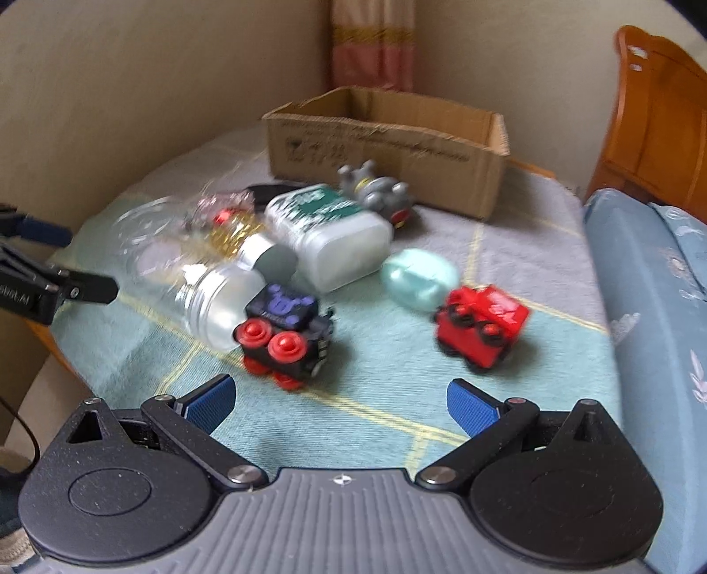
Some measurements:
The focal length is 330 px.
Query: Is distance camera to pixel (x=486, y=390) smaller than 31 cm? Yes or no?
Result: Yes
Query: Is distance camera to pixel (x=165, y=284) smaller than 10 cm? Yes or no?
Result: No
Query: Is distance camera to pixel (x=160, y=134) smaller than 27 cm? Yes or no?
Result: No
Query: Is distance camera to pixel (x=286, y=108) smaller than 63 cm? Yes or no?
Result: Yes
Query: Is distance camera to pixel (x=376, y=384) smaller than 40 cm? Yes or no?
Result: Yes
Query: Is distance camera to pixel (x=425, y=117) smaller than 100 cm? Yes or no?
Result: Yes
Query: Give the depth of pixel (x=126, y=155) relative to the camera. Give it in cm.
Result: That's 39.3 cm.
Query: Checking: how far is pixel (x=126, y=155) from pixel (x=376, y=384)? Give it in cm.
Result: It's about 49.6 cm.
